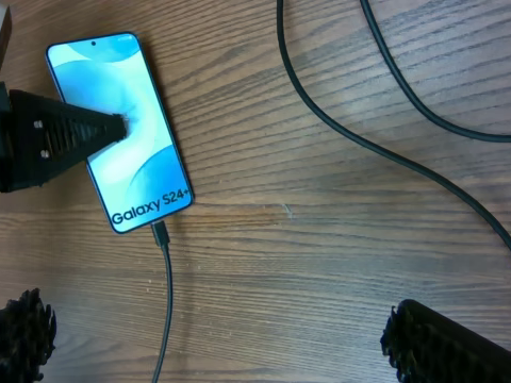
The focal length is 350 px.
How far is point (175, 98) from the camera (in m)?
0.310
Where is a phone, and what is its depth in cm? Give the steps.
Location: (99, 68)
Endpoints: (88, 38), (157, 219)
Size in the image = sqrt((157 - 88)^2 + (219 - 38)^2) = 194 px
True size: about 15.9 cm
Distance from the camera = focal length * true size / size in the image = 350 * 15.9 / 194 = 28.7 cm
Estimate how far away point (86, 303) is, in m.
0.411
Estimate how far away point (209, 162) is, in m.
0.307
